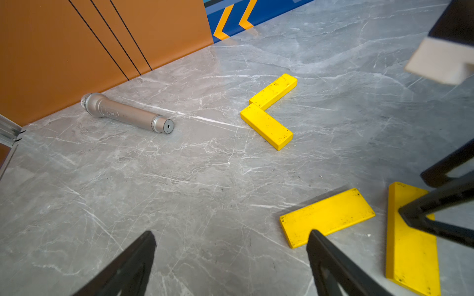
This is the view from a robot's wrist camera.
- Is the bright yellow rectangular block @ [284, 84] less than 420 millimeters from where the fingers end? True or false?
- true
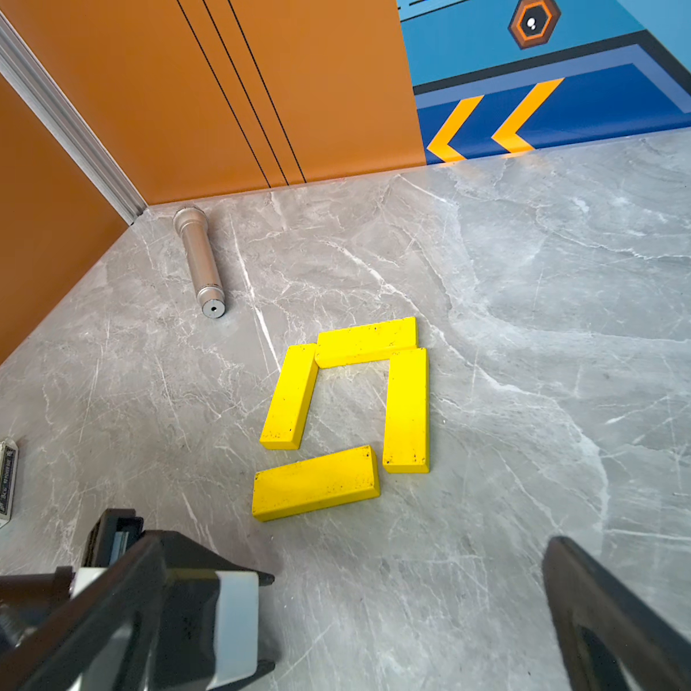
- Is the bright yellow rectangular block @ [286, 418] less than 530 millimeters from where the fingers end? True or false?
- true
